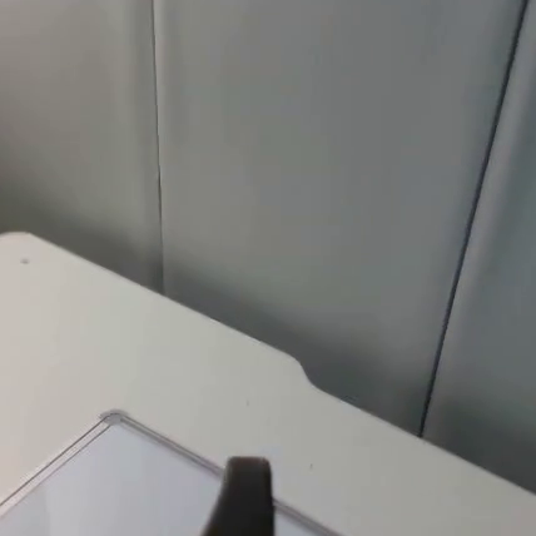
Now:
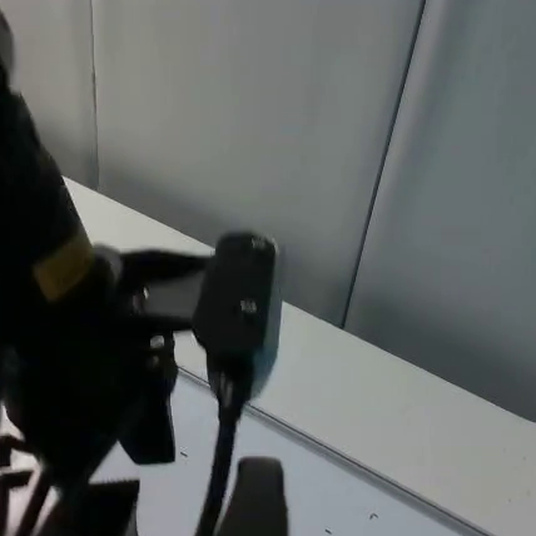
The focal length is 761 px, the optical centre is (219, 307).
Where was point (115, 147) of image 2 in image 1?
[180, 249]
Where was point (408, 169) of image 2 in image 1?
[487, 270]
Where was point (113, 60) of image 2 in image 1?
[177, 167]
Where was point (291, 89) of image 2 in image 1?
[359, 191]
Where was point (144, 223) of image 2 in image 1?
[210, 325]
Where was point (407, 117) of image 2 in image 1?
[484, 217]
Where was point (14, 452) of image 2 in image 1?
moved
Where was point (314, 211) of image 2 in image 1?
[387, 311]
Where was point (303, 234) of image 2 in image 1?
[376, 335]
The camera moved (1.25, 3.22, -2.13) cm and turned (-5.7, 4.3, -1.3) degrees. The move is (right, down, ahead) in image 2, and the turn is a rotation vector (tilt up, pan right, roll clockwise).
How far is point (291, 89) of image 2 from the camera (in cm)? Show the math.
Same point in image 1: (359, 191)
Lens distortion: small
Without the rotation = (359, 191) rotated by (5.7, -4.3, 1.3) degrees = (306, 116)
Parallax in y = 116 - 89 = 27 px
Pixels from centre = 116 - 307 = -191 px
Depth = (focal length * move down - pixels from centre * move ahead) / parallax = (761 * 3.22 - (-191) * (-2.13)) / 27 = (2450.42 - 406.83) / 27 = 2043.59 / 27 = 75.7 cm
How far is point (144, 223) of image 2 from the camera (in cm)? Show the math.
Same point in image 1: (210, 325)
Lens distortion: small
Without the rotation = (210, 325) rotated by (5.7, -4.3, 1.3) degrees = (153, 248)
Parallax in y = 248 - 223 = 25 px
Pixels from centre = 248 - 307 = -59 px
Depth = (focal length * move down - pixels from centre * move ahead) / parallax = (761 * 3.22 - (-59) * (-2.13)) / 25 = (2450.42 - 125.67) / 25 = 2324.75 / 25 = 93.0 cm
